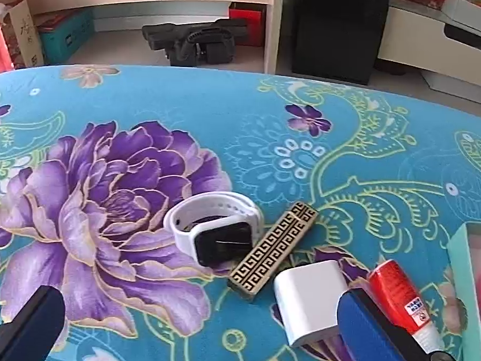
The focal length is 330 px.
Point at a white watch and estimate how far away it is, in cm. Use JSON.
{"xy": [214, 226], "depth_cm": 19.7}
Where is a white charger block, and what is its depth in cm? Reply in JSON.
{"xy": [310, 292], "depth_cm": 17.5}
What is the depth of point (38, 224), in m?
0.234
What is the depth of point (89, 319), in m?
0.188
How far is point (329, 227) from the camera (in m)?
0.231
